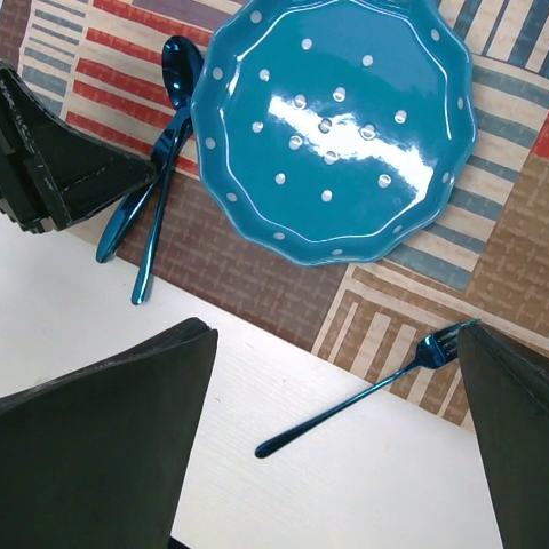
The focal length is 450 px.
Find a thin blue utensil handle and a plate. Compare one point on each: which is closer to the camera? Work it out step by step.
Thin blue utensil handle: pixel (280, 440), depth: about 36.1 cm
Plate: pixel (334, 114), depth: about 31.1 cm
Depths: 31.1 < 36.1
Closer to the camera: plate
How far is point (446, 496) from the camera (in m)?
0.335
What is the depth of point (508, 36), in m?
0.288
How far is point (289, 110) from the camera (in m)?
0.318
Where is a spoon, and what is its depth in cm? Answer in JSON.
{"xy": [181, 56], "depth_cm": 33.0}
